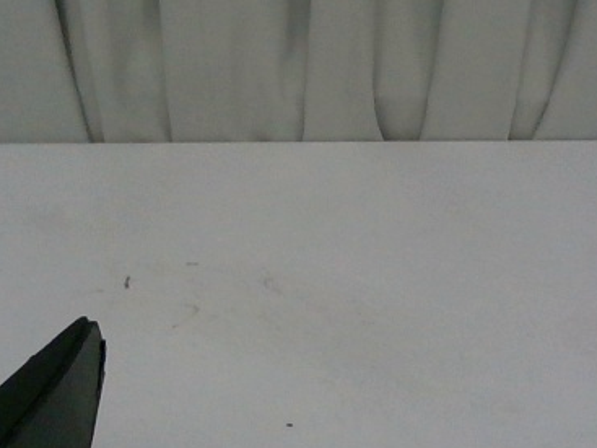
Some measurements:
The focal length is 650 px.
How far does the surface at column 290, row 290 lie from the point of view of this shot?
In this image, the depth of the surface at column 290, row 290 is roughly 49.7 cm.
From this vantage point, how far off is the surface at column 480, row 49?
From where the picture was taken, the surface at column 480, row 49 is about 60.8 cm away.
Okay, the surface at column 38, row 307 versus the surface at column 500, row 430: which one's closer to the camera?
Comparing how far the surface at column 38, row 307 and the surface at column 500, row 430 are from the camera, the nearer is the surface at column 500, row 430.
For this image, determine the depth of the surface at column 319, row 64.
The photo places the surface at column 319, row 64 at a depth of 61.2 cm.
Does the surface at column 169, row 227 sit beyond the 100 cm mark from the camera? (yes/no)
no
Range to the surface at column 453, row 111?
The distance between the lens and the surface at column 453, row 111 is 65.2 cm.
